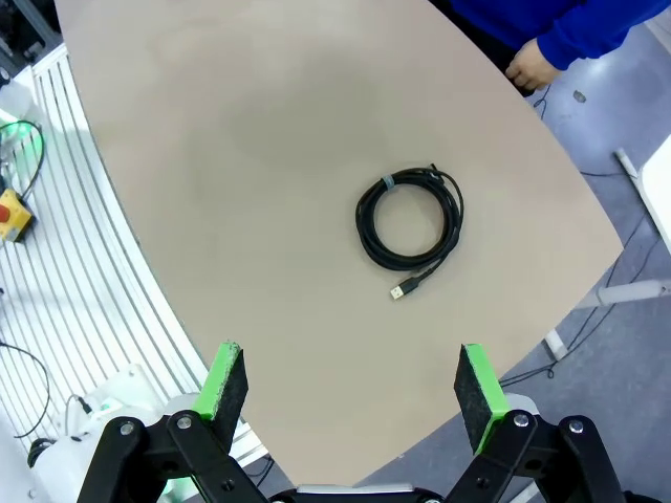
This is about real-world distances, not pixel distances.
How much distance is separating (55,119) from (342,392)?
82.2cm

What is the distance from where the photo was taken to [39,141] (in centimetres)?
62.3

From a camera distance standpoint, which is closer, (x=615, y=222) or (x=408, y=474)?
(x=408, y=474)

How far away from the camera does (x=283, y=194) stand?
0.472 m

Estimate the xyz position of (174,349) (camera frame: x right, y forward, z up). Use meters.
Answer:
(-0.269, 0.566, -0.152)

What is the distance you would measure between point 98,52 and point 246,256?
48.4 centimetres

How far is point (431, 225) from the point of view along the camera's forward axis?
474 millimetres

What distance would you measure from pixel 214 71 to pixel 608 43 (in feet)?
2.179

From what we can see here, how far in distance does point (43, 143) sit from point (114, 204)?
0.285m

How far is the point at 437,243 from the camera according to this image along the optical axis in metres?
0.460

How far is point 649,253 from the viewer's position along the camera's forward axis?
1.431 metres

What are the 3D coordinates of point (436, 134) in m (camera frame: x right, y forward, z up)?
(0.137, 0.499, 0.171)

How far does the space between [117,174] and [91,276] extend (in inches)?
9.18

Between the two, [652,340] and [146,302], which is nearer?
[146,302]

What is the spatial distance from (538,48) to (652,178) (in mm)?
331

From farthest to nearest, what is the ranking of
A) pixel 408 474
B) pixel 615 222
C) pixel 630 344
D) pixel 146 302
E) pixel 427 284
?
pixel 615 222
pixel 630 344
pixel 408 474
pixel 146 302
pixel 427 284

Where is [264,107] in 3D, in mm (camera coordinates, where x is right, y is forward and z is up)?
(-103, 493, 208)

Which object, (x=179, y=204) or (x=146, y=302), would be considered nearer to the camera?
(x=179, y=204)

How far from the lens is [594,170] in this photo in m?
1.504

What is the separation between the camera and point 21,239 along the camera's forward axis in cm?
58.4

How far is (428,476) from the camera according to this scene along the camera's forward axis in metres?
1.223

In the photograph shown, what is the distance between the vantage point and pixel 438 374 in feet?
1.447

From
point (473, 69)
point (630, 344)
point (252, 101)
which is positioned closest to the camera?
point (252, 101)
